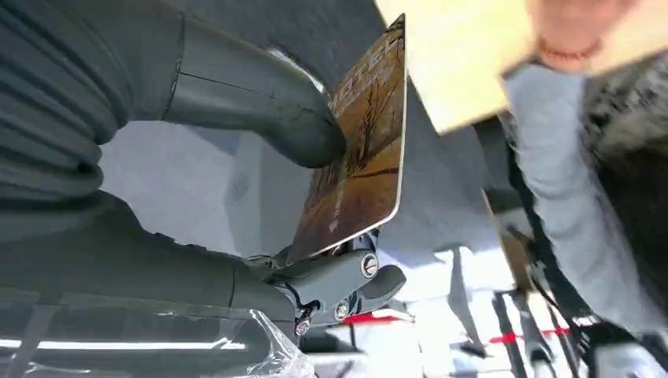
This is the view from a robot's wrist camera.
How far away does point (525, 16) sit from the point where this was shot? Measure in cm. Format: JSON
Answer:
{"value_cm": 40.3}
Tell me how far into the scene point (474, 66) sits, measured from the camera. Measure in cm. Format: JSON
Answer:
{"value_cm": 45.4}
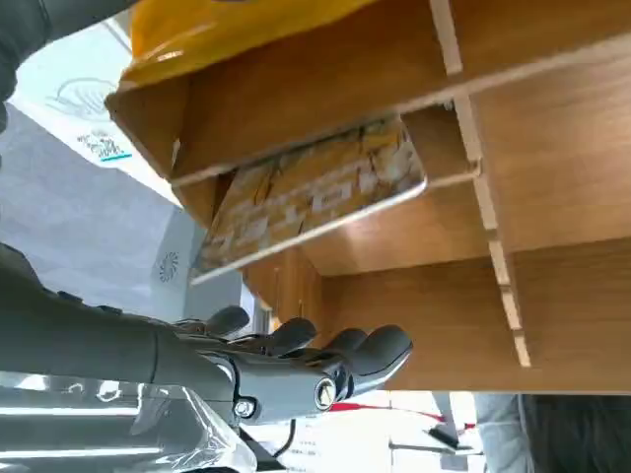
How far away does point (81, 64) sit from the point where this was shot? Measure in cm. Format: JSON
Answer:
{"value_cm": 15.6}
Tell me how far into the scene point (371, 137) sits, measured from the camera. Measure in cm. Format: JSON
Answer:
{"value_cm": 10.4}
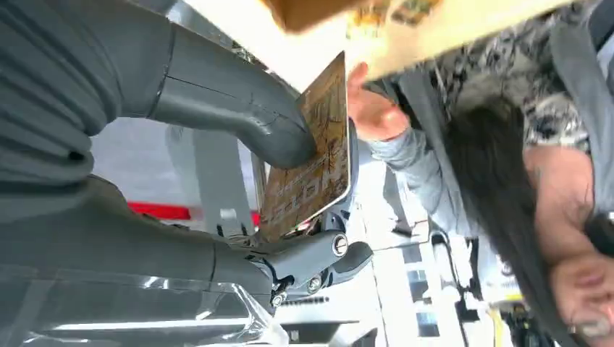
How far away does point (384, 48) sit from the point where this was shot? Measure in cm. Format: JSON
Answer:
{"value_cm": 51.4}
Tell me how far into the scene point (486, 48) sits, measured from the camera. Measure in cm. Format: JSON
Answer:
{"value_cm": 67.0}
